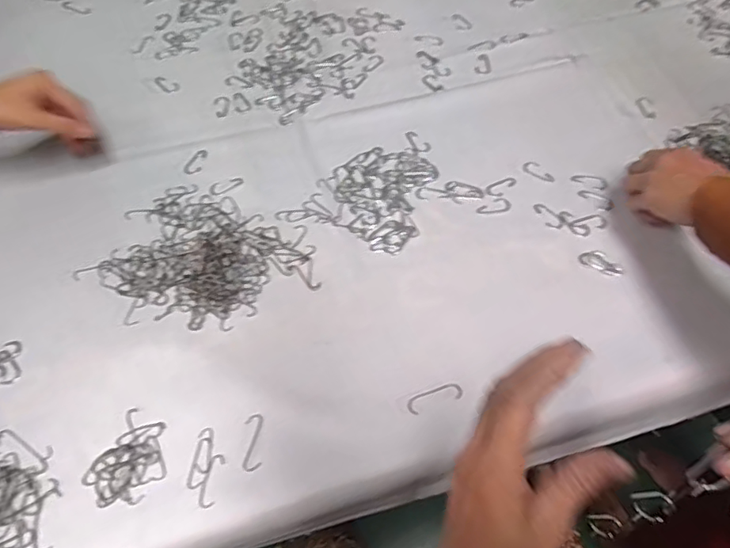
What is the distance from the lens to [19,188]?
60.8cm

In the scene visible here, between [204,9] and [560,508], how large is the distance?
0.758 metres

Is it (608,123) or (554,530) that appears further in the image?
(608,123)

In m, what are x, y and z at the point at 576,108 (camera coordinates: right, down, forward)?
(0.254, -0.199, 0.651)

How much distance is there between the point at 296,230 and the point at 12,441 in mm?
315

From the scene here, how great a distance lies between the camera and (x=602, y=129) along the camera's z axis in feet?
2.084

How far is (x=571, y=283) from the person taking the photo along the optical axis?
0.528 meters

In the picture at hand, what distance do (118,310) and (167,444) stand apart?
0.146 metres

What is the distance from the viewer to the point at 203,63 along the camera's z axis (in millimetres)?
696

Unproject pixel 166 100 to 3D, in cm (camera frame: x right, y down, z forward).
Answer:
(-24.4, -21.4, 66.4)

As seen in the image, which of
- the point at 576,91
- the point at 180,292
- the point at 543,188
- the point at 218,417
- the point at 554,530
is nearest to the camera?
the point at 554,530

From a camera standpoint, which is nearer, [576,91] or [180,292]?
[180,292]

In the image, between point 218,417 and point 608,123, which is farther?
point 608,123

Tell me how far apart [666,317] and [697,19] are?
0.462 meters

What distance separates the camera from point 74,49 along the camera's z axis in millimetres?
720

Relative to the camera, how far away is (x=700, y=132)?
62.0cm

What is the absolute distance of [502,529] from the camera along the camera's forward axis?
0.253 meters

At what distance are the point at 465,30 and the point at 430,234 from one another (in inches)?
13.00

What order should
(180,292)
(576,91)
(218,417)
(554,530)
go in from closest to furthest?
(554,530)
(218,417)
(180,292)
(576,91)

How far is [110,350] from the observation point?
0.501 metres

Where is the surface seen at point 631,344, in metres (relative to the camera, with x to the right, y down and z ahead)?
(0.243, 0.064, 0.492)

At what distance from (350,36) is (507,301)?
0.426 m

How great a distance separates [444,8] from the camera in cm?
73.8
